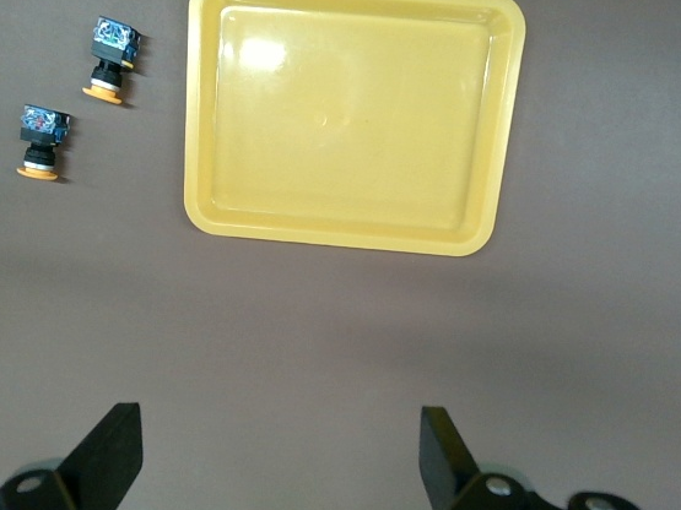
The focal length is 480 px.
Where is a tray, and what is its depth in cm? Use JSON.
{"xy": [351, 103], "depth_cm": 51.0}
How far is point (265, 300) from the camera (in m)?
0.562
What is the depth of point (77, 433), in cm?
61.1
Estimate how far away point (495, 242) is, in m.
0.536
